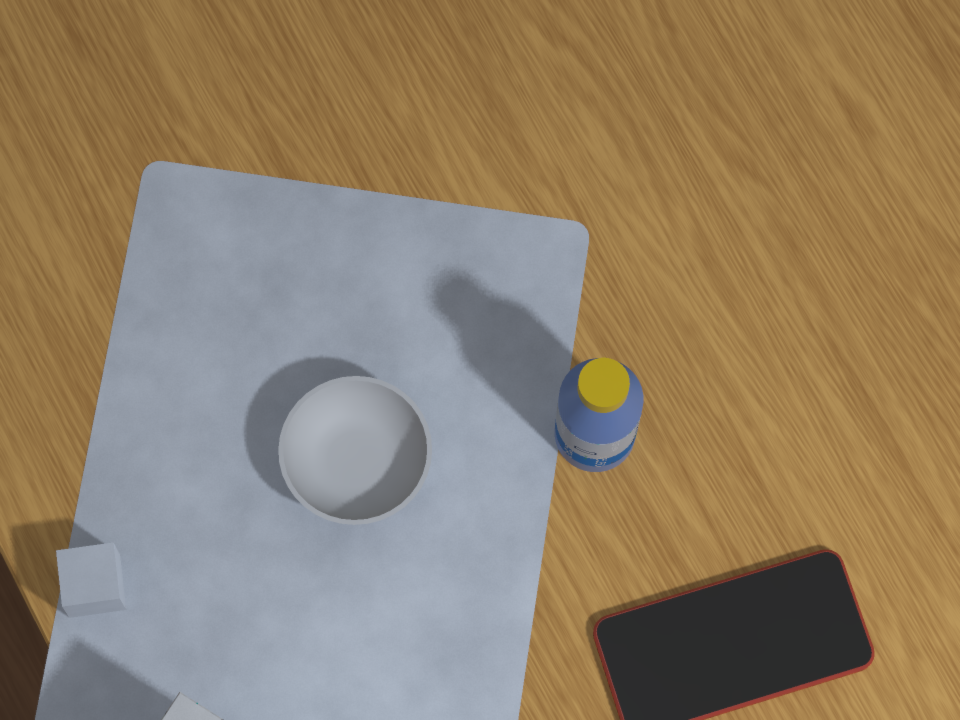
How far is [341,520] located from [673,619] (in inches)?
8.28

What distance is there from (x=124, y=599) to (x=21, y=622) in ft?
3.09

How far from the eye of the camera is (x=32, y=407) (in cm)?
176.1

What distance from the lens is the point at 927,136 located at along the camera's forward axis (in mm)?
1816

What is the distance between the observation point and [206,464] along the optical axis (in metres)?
1.75

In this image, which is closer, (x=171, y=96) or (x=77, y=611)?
(x=77, y=611)

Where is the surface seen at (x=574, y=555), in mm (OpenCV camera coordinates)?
(58, 120, 1737)

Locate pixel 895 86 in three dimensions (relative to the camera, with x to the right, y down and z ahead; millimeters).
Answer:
(268, -177, 1825)

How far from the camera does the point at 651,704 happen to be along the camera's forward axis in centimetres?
170.3

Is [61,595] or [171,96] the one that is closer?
[61,595]

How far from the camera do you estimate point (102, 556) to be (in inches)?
66.87

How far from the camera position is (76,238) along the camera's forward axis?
1792mm

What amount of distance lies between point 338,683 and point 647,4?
48.6 centimetres

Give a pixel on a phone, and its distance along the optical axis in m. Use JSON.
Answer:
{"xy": [735, 641], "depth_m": 1.714}

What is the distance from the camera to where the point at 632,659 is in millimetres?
1710

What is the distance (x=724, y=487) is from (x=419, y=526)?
0.19 meters

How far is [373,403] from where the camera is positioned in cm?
175.0

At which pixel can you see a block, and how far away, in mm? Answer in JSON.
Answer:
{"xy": [91, 580], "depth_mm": 1694}
